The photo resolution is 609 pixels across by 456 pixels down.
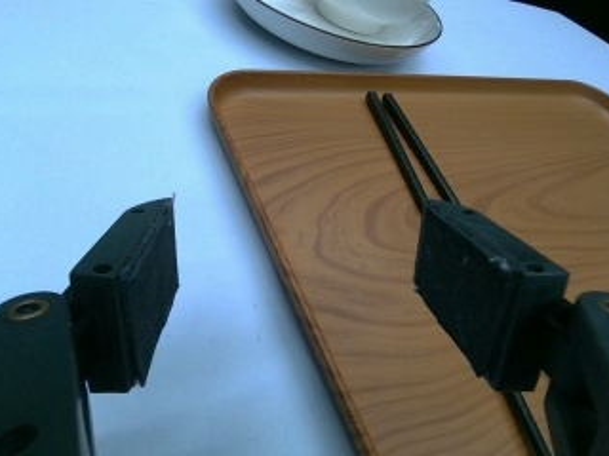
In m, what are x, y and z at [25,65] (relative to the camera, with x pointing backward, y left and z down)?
(-0.199, 0.142, -0.083)

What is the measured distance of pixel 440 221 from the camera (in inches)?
3.87

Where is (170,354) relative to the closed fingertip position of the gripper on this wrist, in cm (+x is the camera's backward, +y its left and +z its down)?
(-2.6, 4.0, 4.7)

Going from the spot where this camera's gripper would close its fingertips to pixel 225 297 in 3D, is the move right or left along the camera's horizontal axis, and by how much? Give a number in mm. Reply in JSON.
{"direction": "left", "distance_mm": 26}

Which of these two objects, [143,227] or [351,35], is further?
[351,35]

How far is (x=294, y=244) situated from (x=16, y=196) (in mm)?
113

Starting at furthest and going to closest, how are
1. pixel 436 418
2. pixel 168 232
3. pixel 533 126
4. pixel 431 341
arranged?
pixel 533 126 > pixel 431 341 > pixel 436 418 > pixel 168 232

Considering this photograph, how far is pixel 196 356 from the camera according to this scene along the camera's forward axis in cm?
13.7

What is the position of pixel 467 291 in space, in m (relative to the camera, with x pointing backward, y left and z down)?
(-0.088, -0.033, 0.013)

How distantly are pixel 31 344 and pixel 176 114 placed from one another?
0.577 feet

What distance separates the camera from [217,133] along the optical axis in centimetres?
21.6

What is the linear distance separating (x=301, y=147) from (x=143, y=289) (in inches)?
6.39

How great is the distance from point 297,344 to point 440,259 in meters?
0.073

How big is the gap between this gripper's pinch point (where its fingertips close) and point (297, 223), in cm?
8.1

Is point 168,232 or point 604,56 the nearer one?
point 168,232

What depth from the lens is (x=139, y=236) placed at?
0.082m

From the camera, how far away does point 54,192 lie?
15.8 cm

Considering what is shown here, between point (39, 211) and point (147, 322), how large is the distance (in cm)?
10.3

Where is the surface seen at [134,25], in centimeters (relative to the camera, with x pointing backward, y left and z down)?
(-25.9, 11.1, -13.2)

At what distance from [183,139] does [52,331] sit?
156mm

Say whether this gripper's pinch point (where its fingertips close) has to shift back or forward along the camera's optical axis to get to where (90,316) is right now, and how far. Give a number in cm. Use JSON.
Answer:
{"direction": "back", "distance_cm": 3.8}

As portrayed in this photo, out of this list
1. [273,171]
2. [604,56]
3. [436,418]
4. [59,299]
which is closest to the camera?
[59,299]

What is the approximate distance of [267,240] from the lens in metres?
0.170

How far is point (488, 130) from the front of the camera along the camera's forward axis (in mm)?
304

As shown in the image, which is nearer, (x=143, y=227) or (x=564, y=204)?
(x=143, y=227)

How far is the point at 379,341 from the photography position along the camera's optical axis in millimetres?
163

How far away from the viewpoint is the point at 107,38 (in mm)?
237
